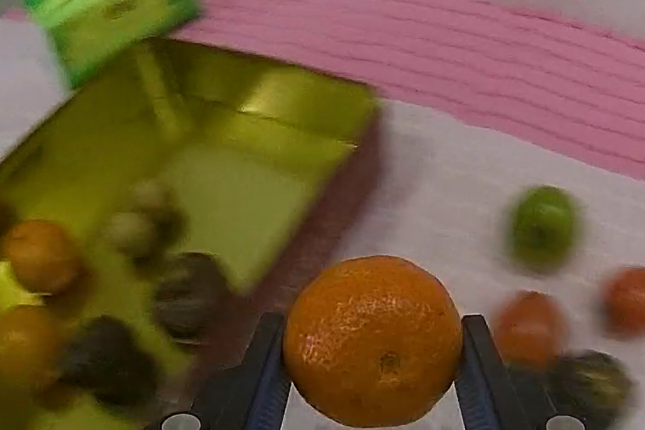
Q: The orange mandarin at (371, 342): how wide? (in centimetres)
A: 3.8
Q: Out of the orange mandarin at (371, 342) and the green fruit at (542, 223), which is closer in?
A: orange mandarin
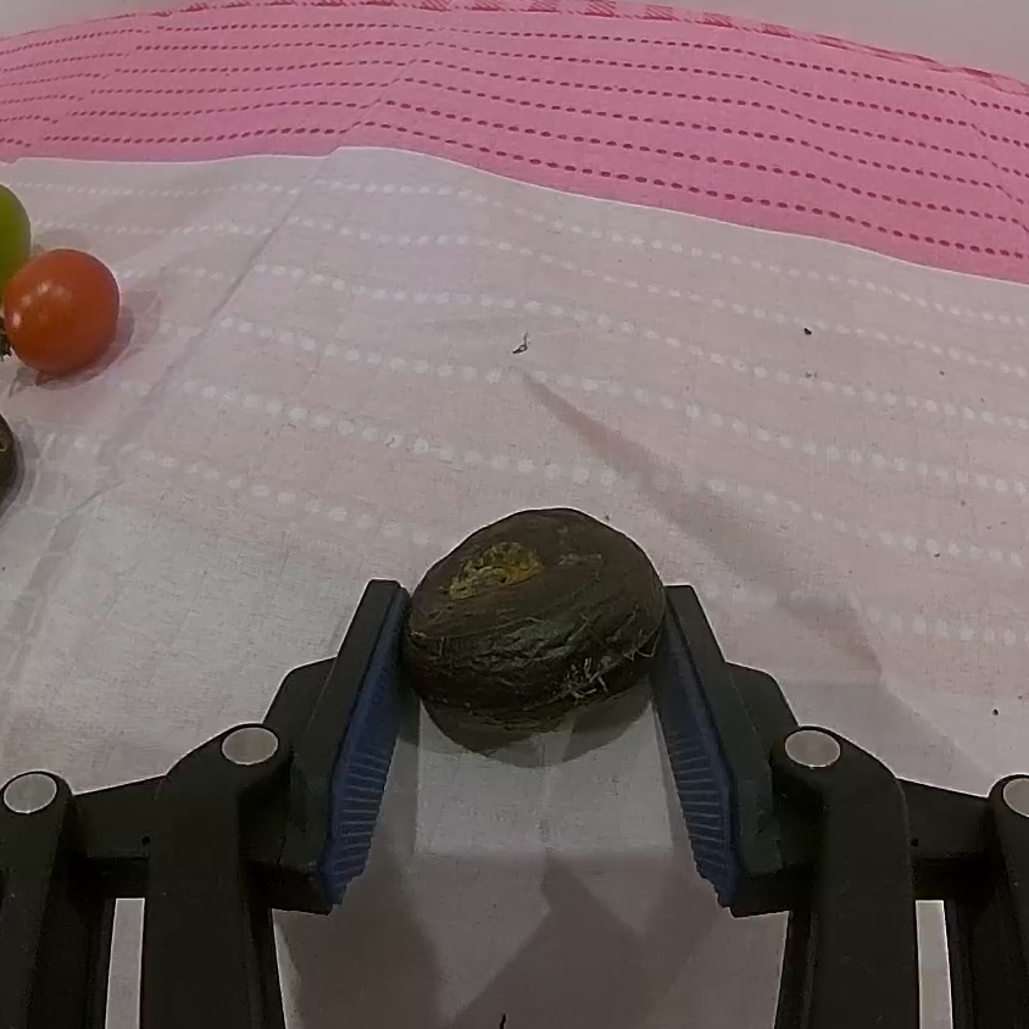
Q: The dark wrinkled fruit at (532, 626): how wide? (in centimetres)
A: 4.0
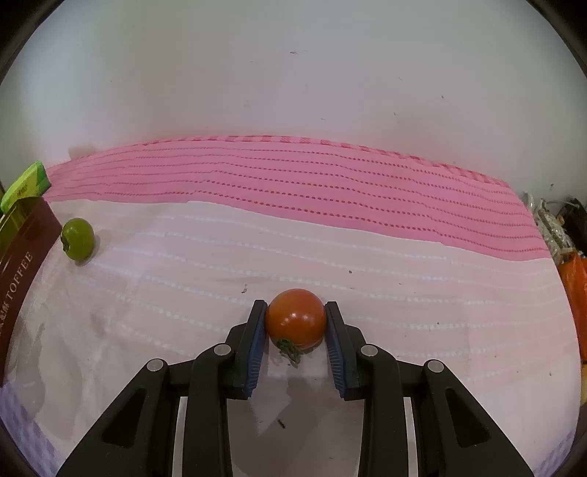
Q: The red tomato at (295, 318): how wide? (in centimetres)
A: 3.2
